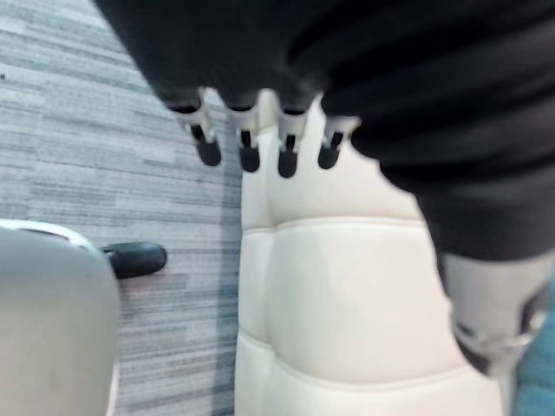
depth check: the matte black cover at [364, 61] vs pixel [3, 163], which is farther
pixel [3, 163]

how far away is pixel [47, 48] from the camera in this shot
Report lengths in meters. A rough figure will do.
0.50 m

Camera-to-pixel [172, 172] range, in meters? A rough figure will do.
0.57 m

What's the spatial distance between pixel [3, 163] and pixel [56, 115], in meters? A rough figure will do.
0.12 m

